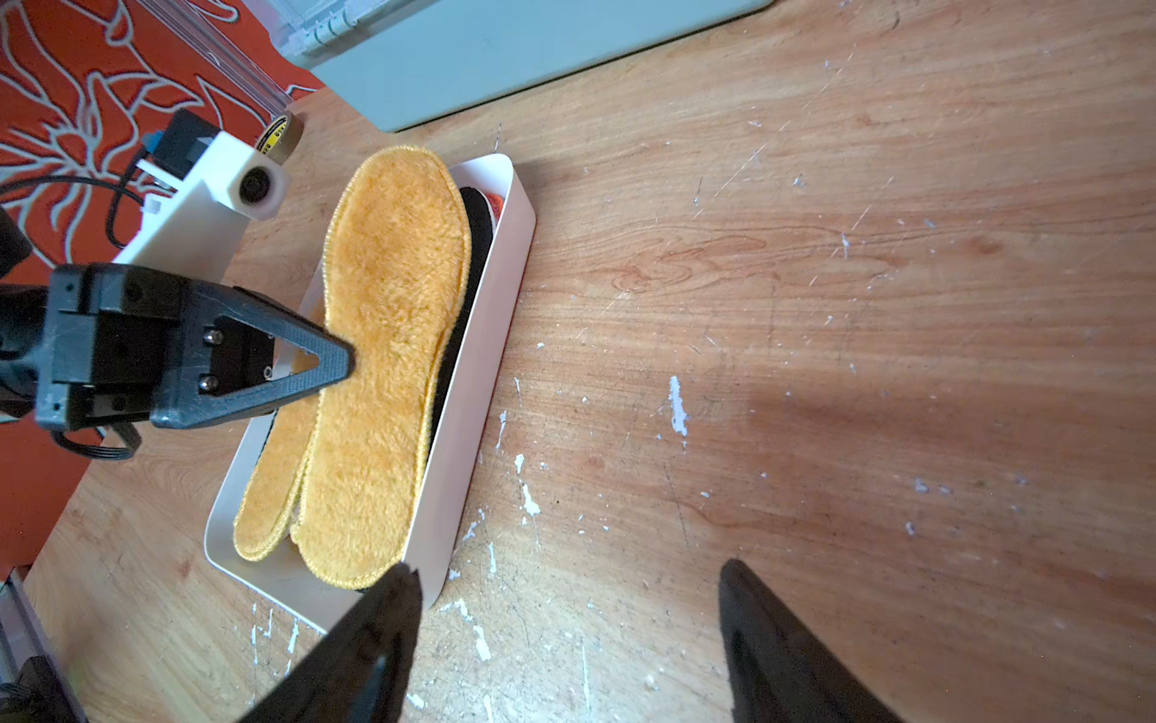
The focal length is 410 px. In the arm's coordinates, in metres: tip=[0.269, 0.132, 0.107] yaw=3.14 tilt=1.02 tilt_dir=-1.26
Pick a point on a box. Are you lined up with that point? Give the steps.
Box: pixel (482, 401)
Going straight down, the gripper lands at: (669, 581)
Offset right in the picture ≈ -0.099 m
Offset up in the picture ≈ 0.087 m
Picture right, in the arm's axes = (cos(yaw), sin(yaw)) = (cos(3.14), sin(3.14)) = (-1.000, 0.002)
Picture up, in the arm's axes = (-sin(yaw), cos(yaw)) = (-0.002, -1.000)
Move = offset right * picture right + offset up * picture up = -0.099 * (-1.000, 0.002) + 0.087 * (-0.002, -1.000) = (0.099, -0.087) m
Goal = tip + move = (0.269, 0.132) + (0.099, -0.087) = (0.368, 0.045) m
Distance to move = sqrt(0.099^2 + (-0.087)^2) = 0.132 m
Lined up (within 0.02 m)? 0.132 >= 0.02, so no
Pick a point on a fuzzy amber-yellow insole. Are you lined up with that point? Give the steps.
Fuzzy amber-yellow insole: pixel (387, 350)
Going straight down, the gripper lands at: (669, 581)
Offset right in the picture ≈ -0.131 m
Offset up in the picture ≈ 0.105 m
Picture right, in the arm's axes = (cos(yaw), sin(yaw)) = (cos(3.14), sin(3.14)) = (-1.000, 0.002)
Picture up, in the arm's axes = (-sin(yaw), cos(yaw)) = (-0.002, -1.000)
Move = offset right * picture right + offset up * picture up = -0.131 * (-1.000, 0.002) + 0.105 * (-0.002, -1.000) = (0.131, -0.105) m
Goal = tip + move = (0.269, 0.132) + (0.131, -0.105) = (0.400, 0.027) m
Distance to move = sqrt(0.131^2 + (-0.105)^2) = 0.168 m
Lined up (within 0.02 m)? 0.168 >= 0.02, so no
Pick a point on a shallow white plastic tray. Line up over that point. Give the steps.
Shallow white plastic tray: pixel (494, 350)
Going straight down, the gripper lands at: (669, 581)
Offset right in the picture ≈ -0.092 m
Offset up in the picture ≈ 0.117 m
Picture right, in the arm's axes = (cos(yaw), sin(yaw)) = (cos(3.14), sin(3.14)) = (-1.000, 0.002)
Picture up, in the arm's axes = (-sin(yaw), cos(yaw)) = (-0.002, -1.000)
Move = offset right * picture right + offset up * picture up = -0.092 * (-1.000, 0.002) + 0.117 * (-0.002, -1.000) = (0.092, -0.117) m
Goal = tip + move = (0.269, 0.132) + (0.092, -0.117) = (0.361, 0.015) m
Distance to move = sqrt(0.092^2 + (-0.117)^2) = 0.149 m
Already lined up (within 0.02 m)? 0.149 >= 0.02, so no
